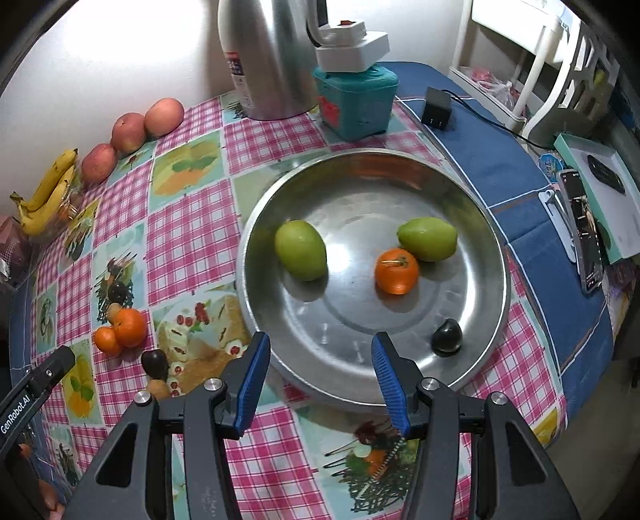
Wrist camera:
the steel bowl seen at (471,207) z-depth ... 19.7 centimetres.
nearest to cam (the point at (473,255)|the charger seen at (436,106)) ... The point at (473,255).
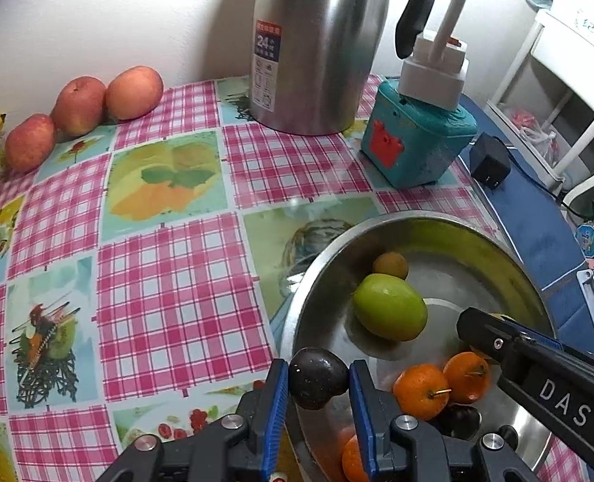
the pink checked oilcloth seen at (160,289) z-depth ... 18.9 centimetres.
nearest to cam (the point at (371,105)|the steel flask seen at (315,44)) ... The steel flask seen at (315,44).
